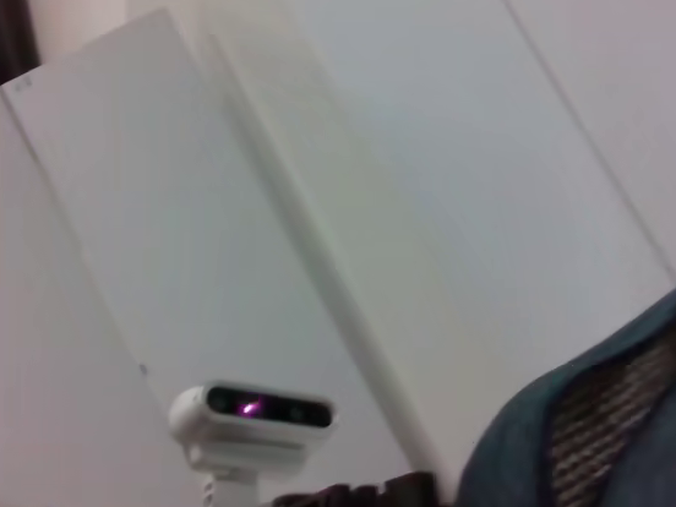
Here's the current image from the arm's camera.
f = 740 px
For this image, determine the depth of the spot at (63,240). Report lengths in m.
1.4 m
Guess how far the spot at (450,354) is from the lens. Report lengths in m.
1.1 m
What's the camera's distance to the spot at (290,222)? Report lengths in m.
1.4 m
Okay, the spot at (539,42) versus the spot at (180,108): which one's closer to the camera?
the spot at (539,42)
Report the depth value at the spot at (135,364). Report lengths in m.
1.4 m
